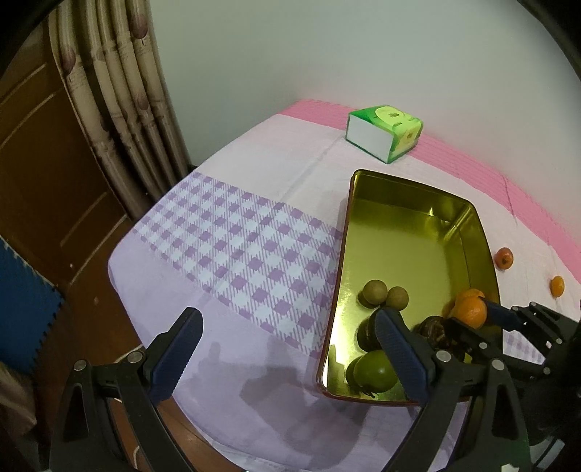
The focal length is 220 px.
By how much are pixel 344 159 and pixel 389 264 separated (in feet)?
0.635

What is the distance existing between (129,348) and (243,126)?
0.945 meters

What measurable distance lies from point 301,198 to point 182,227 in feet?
0.517

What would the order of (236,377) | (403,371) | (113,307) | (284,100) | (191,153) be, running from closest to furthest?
(403,371) < (236,377) < (284,100) < (113,307) < (191,153)

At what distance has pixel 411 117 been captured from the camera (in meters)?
0.326

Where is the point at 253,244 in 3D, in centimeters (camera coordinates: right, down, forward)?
(-3.9, -0.2, 24.3)

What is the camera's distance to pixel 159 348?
7.1cm

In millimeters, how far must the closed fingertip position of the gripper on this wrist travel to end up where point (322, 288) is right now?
89

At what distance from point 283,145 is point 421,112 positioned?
34.6 centimetres

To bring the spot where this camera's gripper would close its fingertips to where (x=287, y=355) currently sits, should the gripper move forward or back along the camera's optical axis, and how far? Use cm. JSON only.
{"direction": "forward", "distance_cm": 4.7}

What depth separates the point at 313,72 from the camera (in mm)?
444

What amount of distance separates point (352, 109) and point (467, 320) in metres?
0.521

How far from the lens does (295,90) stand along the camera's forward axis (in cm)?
51.2

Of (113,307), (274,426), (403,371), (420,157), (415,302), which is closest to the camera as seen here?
(403,371)

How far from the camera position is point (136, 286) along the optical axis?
8.49 inches

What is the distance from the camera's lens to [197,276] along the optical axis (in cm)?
22.3

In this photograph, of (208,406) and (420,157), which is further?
(420,157)

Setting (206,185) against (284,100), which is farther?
(284,100)

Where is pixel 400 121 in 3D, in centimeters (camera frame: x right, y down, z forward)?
(19.3, -21.8, 30.8)

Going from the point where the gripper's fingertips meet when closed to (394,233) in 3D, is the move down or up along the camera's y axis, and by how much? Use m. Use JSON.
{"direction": "up", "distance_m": 0.051}

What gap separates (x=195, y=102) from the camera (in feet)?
2.311

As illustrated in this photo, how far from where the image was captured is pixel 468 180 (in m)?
0.322

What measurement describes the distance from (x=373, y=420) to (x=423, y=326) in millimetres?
97

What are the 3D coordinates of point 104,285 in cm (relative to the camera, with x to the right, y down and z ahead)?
(-87.9, 18.4, 78.4)

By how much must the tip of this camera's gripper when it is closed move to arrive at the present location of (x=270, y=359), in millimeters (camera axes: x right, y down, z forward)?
(-16, 63, 46)

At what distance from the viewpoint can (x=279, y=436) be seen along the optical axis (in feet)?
0.447

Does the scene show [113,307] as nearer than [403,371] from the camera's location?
No
